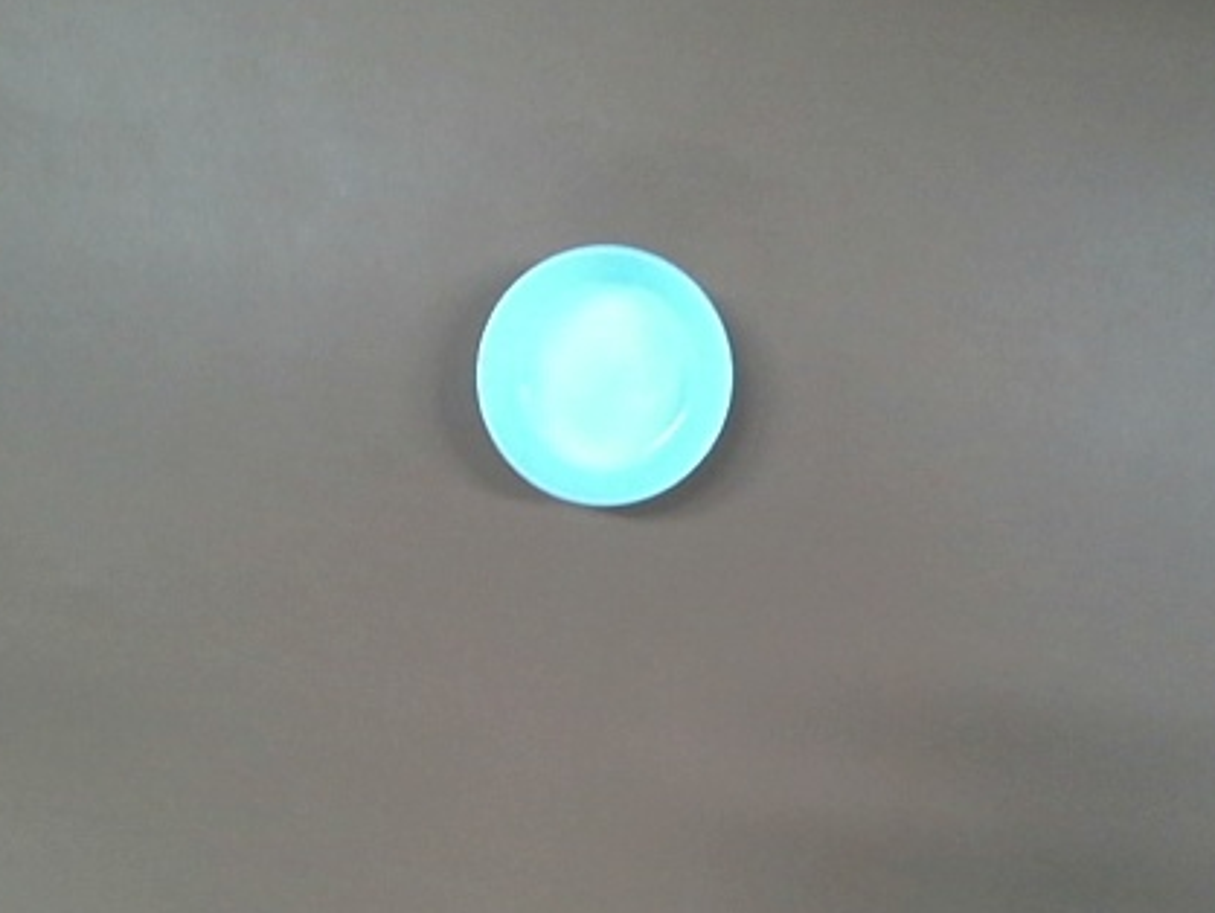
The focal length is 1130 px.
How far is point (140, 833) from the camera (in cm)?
61.3
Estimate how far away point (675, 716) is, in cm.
59.6
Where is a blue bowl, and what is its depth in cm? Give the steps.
Pixel: (603, 376)
Edge pixels: (604, 245), (604, 507)
Apparent size = 507 - 245 = 262 px
Actual size ~ 12.4 cm
Distance from the camera = focal length * actual size / apparent size = 1130 * 12.4 / 262 = 53.5 cm
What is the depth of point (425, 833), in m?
0.609
